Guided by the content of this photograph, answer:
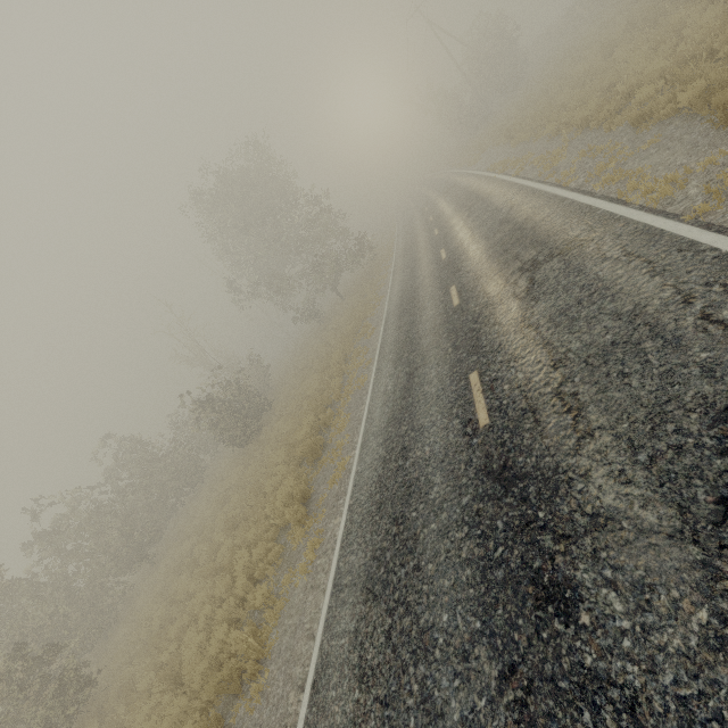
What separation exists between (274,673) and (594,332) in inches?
293

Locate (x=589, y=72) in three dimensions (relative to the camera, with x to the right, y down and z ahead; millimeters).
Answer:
(9828, -12700, 15844)

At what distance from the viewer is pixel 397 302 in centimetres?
1584

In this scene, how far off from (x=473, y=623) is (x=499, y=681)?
54cm

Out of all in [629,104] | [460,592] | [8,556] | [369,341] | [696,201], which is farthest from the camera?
[8,556]

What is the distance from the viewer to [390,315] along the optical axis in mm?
15297

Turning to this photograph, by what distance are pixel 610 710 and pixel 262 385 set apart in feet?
94.3

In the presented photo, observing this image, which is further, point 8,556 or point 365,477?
point 8,556

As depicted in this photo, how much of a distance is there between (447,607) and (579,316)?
442 centimetres

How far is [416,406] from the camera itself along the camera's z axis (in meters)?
7.80

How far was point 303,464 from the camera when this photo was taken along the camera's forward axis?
40.6 feet

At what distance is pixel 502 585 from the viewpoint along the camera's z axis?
3.69 meters

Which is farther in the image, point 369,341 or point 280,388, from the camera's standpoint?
point 280,388

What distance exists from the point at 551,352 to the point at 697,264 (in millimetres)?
1955

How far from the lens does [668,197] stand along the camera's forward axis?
6.12 metres

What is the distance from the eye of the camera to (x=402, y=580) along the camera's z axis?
4.86m

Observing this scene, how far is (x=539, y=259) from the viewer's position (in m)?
7.83

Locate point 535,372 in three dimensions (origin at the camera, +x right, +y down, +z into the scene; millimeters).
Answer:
(2570, 128, 5465)

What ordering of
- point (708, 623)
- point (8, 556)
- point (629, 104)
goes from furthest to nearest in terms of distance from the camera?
point (8, 556)
point (629, 104)
point (708, 623)

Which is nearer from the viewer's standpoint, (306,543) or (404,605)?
(404,605)

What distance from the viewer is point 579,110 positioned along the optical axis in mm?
12453
